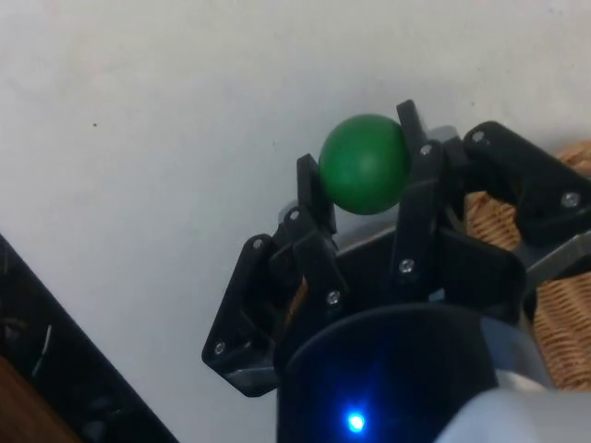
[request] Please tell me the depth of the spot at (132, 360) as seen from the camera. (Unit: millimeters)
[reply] 608mm or so.
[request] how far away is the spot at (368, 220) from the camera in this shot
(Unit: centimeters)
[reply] Somewhere near 44.7cm.
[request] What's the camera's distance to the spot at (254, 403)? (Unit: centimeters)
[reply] I'd say 60.3cm.
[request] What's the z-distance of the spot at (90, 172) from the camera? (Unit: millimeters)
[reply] About 484mm.
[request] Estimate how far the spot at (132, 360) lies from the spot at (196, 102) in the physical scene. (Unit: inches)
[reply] My estimate is 12.4in.
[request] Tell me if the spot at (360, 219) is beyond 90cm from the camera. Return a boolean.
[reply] false
